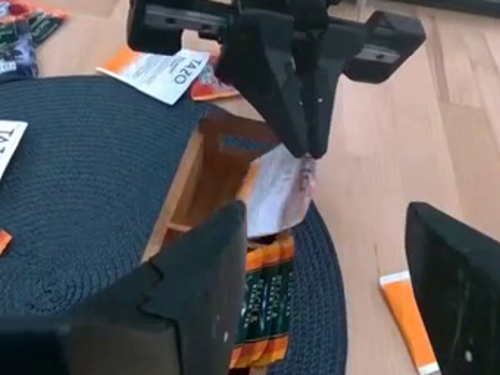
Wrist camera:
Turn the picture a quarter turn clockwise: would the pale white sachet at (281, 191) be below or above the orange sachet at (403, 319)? above
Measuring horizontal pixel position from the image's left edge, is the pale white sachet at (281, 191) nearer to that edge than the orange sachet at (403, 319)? yes
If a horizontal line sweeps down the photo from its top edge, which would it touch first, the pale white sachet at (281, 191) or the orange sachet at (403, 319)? the pale white sachet
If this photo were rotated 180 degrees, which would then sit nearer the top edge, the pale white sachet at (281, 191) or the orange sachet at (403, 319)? the orange sachet
